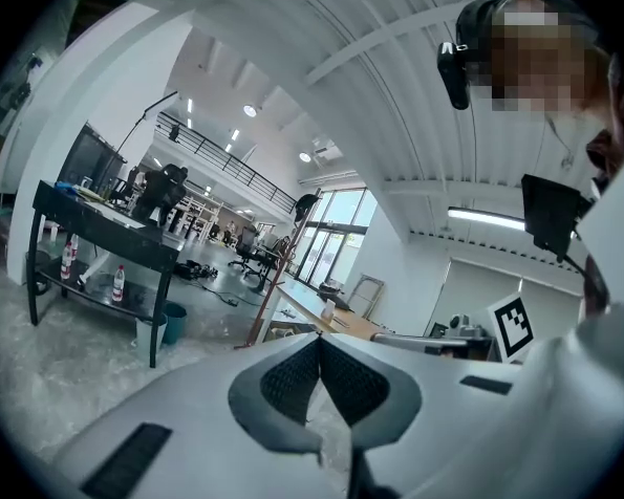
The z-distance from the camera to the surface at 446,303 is 2694 mm.
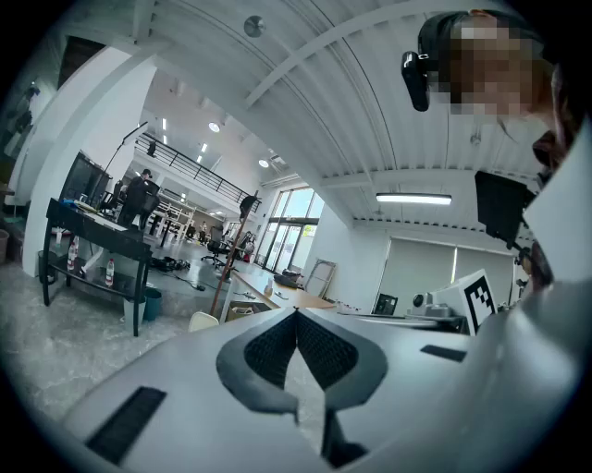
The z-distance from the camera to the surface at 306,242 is 5406 mm.
